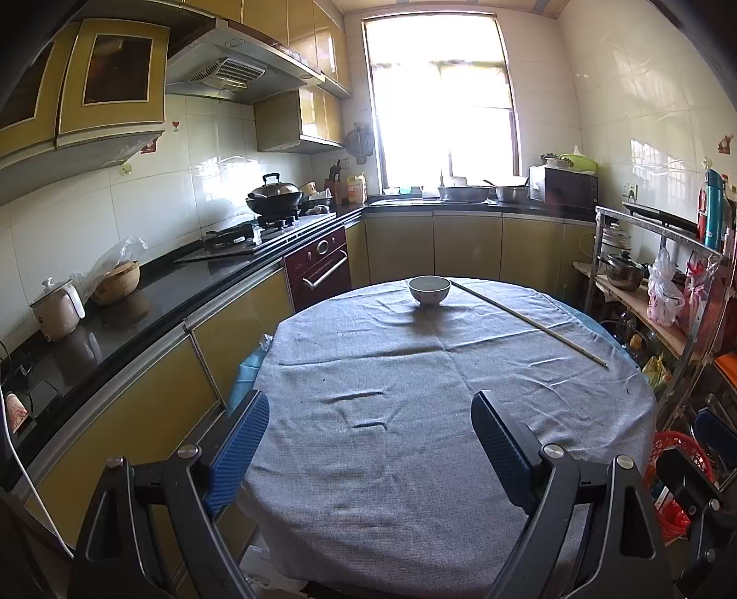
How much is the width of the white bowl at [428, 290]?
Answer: My estimate is 9.9 centimeters.
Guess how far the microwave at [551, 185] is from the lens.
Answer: Estimated at 140.6 centimeters.
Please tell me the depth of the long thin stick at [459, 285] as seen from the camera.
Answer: That's 84.2 centimeters.
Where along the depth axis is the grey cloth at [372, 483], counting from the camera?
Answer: Close to 31.6 centimeters.
